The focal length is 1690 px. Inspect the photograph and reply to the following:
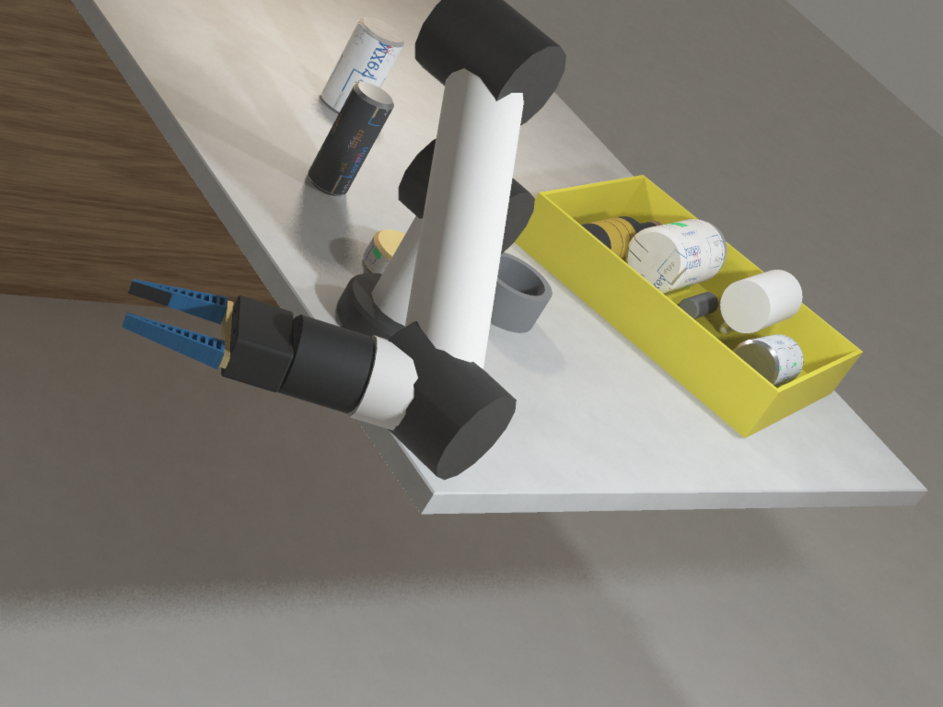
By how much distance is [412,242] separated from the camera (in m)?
1.75

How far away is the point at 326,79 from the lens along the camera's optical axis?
90.98 inches

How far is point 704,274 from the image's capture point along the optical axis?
227.4 cm

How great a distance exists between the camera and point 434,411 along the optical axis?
1.43 metres

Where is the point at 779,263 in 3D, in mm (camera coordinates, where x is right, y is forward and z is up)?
(868, 4770, 253)

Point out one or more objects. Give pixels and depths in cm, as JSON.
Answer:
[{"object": "mug", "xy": [760, 301], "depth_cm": 219.0}]

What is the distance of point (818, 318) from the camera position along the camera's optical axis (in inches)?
90.39

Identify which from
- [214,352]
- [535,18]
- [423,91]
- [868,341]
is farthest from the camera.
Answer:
[535,18]

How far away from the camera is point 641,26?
605.5 centimetres

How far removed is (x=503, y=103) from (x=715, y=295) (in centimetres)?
90.5

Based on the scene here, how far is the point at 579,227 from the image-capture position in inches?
83.97

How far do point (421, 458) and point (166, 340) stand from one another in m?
0.24

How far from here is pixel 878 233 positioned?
547.1 cm

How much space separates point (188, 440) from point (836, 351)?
1.04m

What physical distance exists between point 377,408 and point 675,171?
3.63m

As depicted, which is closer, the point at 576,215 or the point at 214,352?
the point at 214,352

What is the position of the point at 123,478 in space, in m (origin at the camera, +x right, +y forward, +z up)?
(-0.524, 2.551, -0.188)

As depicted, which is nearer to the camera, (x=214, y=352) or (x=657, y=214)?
(x=214, y=352)
